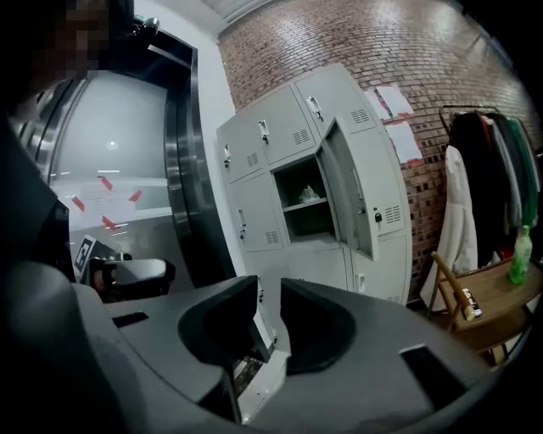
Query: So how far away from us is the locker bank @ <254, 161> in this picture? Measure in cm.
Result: 69 centimeters.
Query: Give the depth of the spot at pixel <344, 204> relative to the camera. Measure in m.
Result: 0.40 meters.
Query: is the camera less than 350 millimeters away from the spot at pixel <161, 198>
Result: No.
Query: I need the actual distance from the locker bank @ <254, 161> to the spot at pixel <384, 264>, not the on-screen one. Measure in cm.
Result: 84 centimeters.
